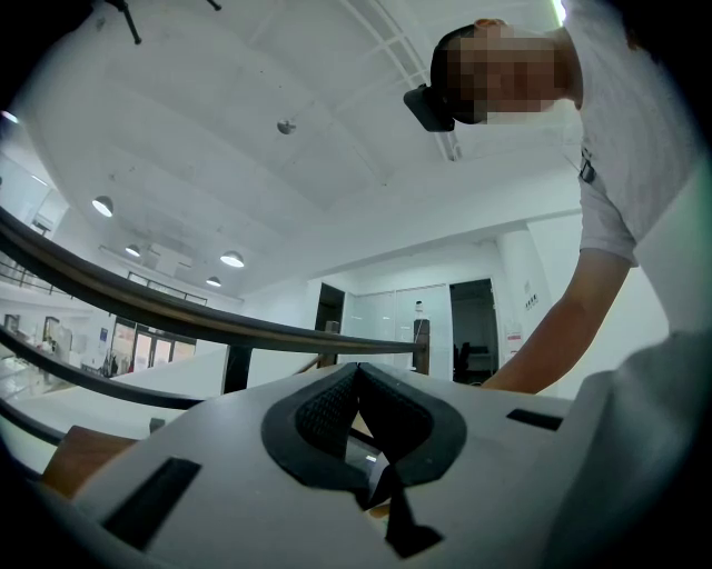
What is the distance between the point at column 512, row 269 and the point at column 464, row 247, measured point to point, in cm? About 142.4 centimeters.
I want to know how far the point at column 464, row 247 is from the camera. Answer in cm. About 374.7 centimeters.
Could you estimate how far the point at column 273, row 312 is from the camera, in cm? About 481.8 centimeters.
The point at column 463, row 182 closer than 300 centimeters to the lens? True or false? True.
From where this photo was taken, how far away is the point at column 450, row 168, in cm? About 217.7 centimeters.
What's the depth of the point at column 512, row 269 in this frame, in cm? About 250.3 centimeters.
